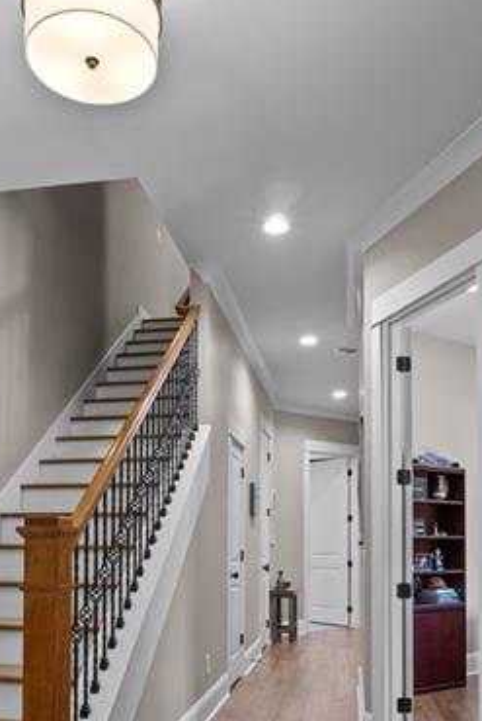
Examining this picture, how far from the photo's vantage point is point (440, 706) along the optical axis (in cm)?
484

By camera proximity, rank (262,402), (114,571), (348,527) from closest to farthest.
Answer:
(114,571)
(262,402)
(348,527)

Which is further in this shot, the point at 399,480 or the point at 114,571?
the point at 399,480

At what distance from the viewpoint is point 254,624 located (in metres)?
6.63

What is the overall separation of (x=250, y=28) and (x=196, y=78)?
33 cm

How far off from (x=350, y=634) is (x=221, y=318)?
4992 mm

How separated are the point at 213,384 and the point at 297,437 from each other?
14.2 ft

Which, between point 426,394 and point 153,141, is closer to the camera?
point 153,141

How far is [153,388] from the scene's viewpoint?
11.5 feet

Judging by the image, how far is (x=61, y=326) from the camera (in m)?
5.13

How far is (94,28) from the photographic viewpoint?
2102 mm

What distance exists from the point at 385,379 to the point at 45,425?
2.21 m

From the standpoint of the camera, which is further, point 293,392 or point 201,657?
point 293,392

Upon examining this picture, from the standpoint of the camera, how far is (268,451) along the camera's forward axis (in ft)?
26.9

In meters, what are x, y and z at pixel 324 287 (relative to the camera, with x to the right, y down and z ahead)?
(0.61, -0.49, 5.53)

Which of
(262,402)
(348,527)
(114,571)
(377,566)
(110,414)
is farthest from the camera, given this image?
(348,527)

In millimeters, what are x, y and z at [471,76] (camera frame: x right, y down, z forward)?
(870, -1039, 3033)

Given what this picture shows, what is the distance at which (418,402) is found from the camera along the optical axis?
22.4 feet

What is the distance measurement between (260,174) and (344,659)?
16.2 feet

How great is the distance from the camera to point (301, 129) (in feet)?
10.9

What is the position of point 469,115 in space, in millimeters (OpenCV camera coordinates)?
(949, -982, 3301)

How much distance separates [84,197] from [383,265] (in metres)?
2.51

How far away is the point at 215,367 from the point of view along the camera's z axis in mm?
5326
